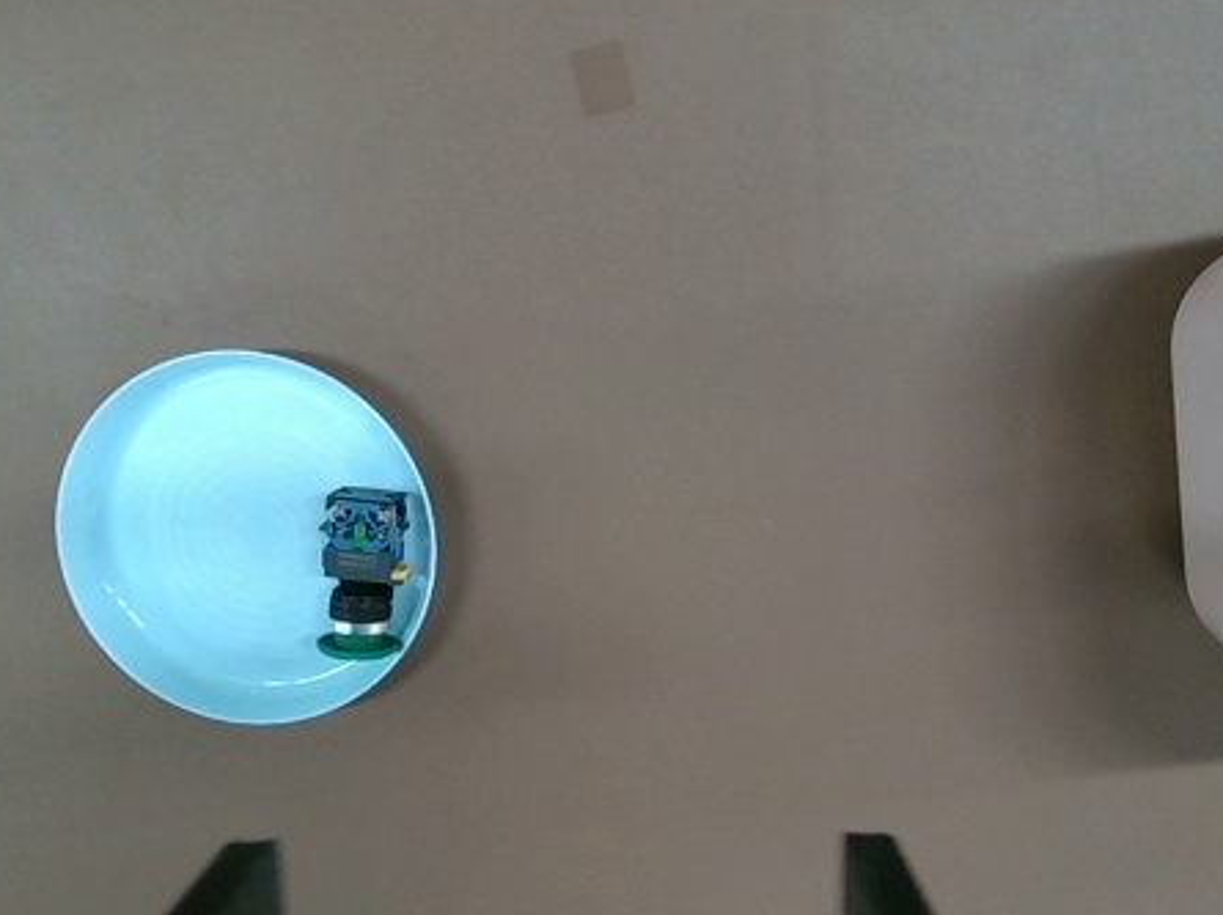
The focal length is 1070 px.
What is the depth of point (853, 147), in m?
0.485
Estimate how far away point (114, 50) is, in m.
0.491
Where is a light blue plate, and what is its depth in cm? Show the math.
Location: (199, 473)
Opposite edges: (59, 538), (435, 538)
Apparent size = 435 − 59 = 376 px
Physical size ≈ 18.5 cm
Depth = focal length × physical size / apparent size = 1070 × 18.5 / 376 = 52.6 cm
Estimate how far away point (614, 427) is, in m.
0.512
